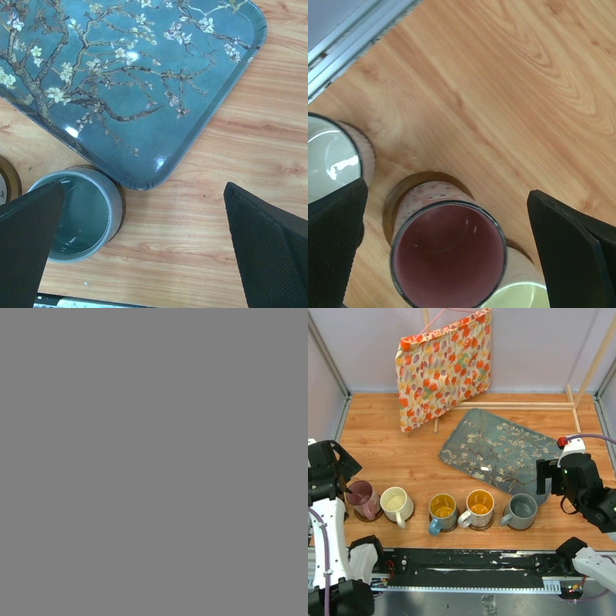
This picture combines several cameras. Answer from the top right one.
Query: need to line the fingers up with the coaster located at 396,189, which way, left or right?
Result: left
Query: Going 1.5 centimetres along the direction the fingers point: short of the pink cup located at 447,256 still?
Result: yes
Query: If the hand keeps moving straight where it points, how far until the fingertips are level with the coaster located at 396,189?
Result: ~9.1 centimetres
